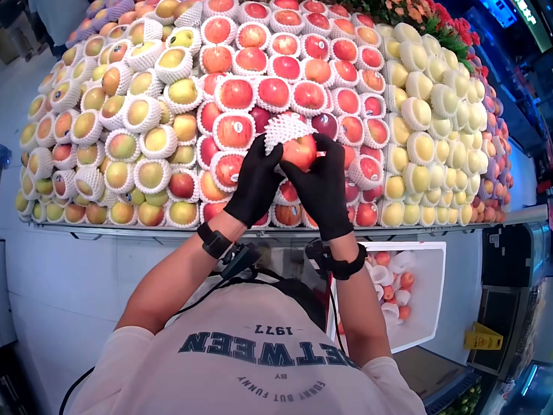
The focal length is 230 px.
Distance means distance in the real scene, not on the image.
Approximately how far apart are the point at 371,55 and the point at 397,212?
48.6cm

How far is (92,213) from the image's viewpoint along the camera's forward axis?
0.492 meters

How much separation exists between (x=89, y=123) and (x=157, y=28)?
0.284 m

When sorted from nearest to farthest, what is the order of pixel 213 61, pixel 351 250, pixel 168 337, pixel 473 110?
1. pixel 168 337
2. pixel 351 250
3. pixel 213 61
4. pixel 473 110

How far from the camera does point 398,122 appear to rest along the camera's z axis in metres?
0.592

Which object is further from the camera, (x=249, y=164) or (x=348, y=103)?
(x=348, y=103)

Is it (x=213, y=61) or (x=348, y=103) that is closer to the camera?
(x=213, y=61)

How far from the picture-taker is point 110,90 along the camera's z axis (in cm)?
39.0

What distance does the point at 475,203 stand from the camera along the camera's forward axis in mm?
768

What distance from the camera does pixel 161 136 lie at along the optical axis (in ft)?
1.445

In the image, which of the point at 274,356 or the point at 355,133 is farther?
the point at 355,133

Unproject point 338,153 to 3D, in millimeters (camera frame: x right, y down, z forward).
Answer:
(98, -84, 351)

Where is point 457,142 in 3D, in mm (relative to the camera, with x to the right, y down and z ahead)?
(629, -225, 603)

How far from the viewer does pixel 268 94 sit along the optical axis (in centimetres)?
47.2

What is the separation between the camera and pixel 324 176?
34.1 cm

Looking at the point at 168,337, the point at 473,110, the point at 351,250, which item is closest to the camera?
the point at 168,337

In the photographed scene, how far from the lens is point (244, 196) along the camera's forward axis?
34.2 cm

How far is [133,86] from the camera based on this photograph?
410 mm

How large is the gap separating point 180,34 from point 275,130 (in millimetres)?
363

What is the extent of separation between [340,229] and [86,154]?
1.947 feet

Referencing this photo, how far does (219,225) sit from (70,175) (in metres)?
0.459

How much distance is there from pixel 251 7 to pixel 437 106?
22.42 inches

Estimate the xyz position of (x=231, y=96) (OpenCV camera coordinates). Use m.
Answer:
(-0.088, -0.227, 0.434)
